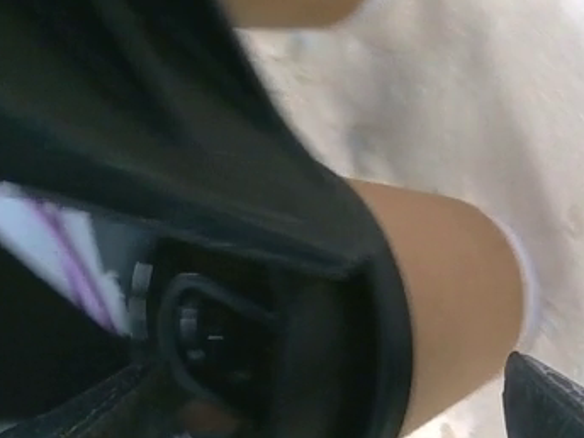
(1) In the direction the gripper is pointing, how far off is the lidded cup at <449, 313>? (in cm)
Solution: about 1.9 centimetres
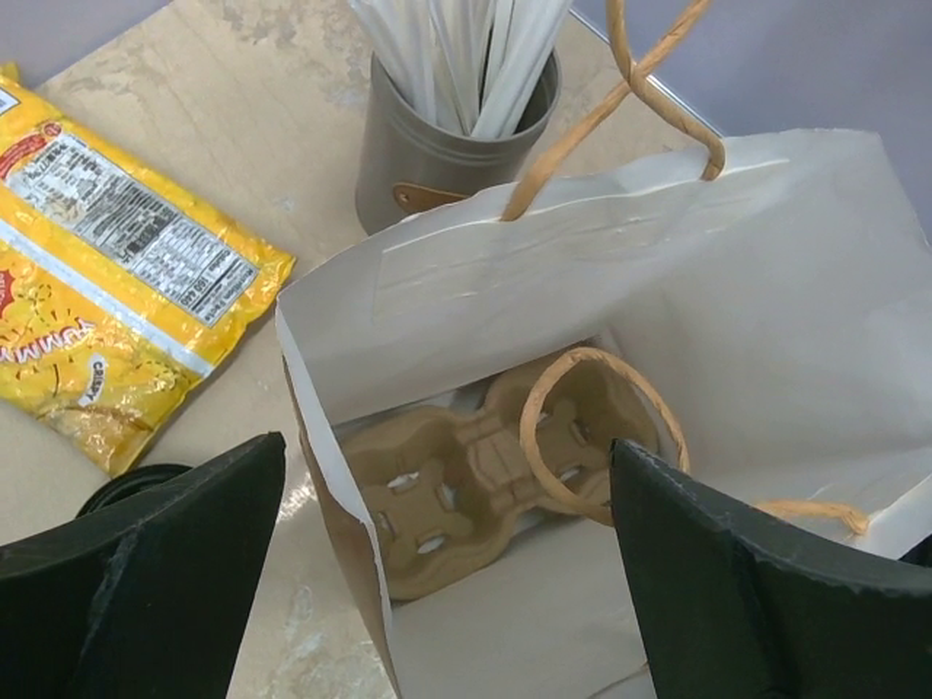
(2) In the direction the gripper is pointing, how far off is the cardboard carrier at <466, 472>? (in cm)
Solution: about 10.2 centimetres
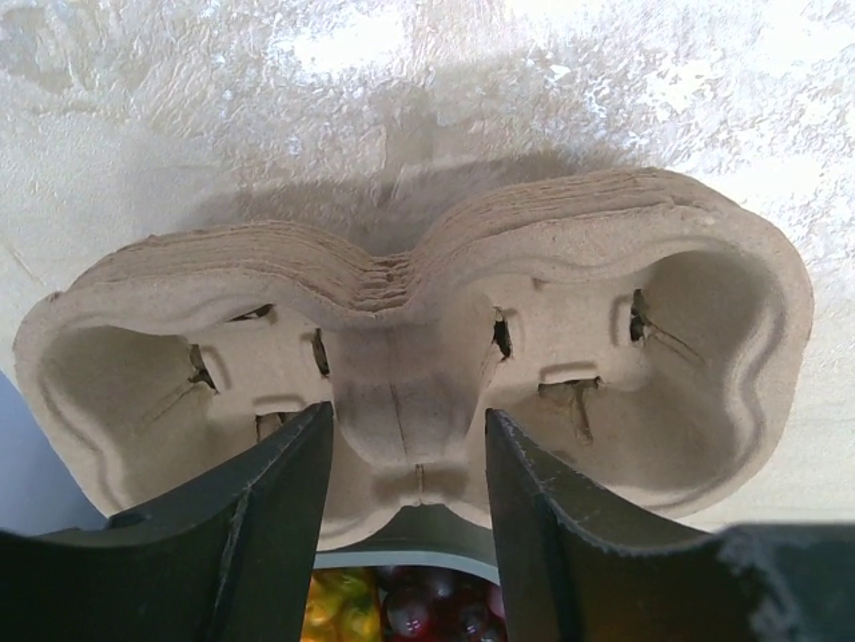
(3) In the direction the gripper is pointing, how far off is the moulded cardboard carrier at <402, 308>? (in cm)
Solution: about 0.9 centimetres
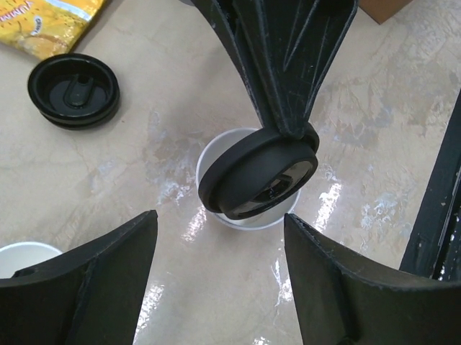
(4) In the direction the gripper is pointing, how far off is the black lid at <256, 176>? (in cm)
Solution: about 2.0 centimetres
